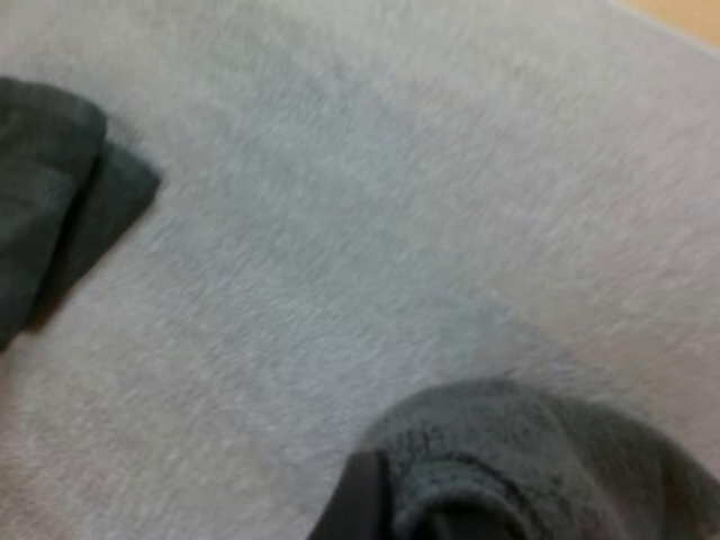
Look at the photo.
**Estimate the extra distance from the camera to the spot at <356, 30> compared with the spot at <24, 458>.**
6.3 centimetres.

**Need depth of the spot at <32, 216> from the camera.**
Maybe 38.9 centimetres.

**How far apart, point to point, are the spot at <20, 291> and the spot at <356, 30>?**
Looks like 25.8 centimetres.

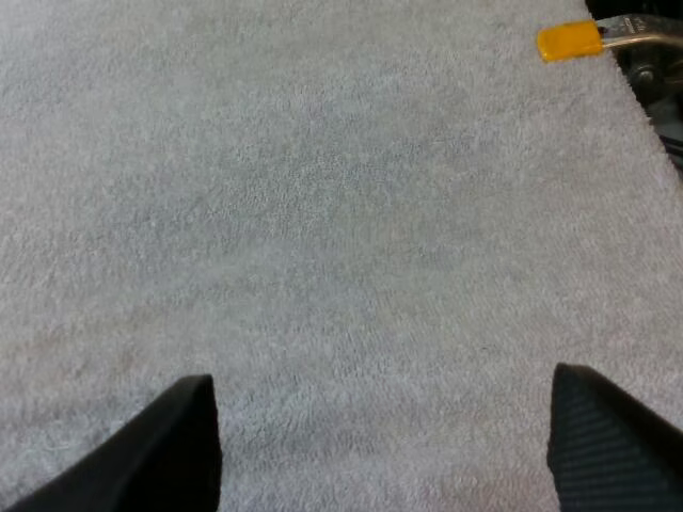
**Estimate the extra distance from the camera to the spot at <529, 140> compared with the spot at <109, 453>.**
23.6 centimetres.

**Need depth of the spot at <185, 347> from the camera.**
Maybe 29.7 centimetres.

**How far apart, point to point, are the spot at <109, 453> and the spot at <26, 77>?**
Looks like 41.7 centimetres.

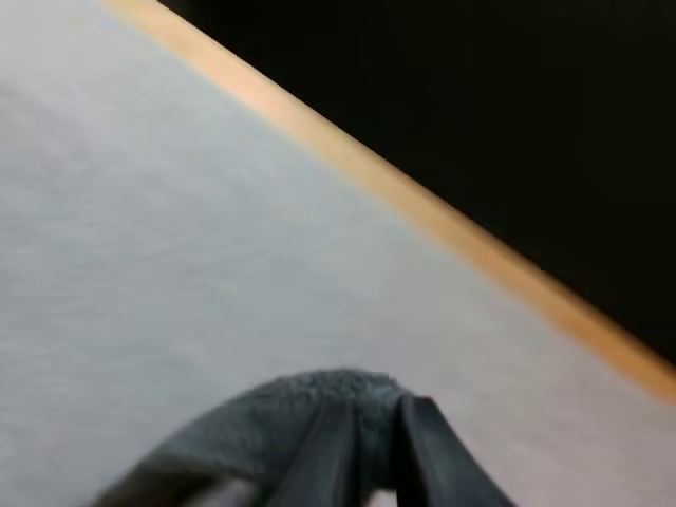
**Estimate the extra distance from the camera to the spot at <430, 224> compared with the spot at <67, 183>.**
13.5 centimetres.

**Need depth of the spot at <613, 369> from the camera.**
Maybe 63.3 centimetres.

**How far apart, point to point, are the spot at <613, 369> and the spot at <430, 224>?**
Looks like 22.7 centimetres.

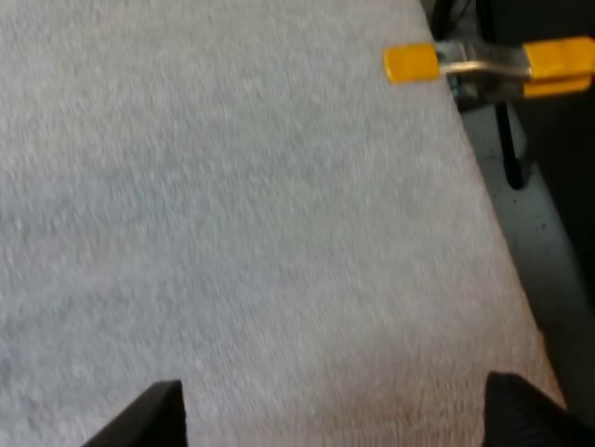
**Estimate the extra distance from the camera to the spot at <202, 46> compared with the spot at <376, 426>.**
6.4 centimetres.

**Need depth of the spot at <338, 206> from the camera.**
Maybe 31.1 centimetres.

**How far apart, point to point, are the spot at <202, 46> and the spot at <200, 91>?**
Looks like 3.1 centimetres.

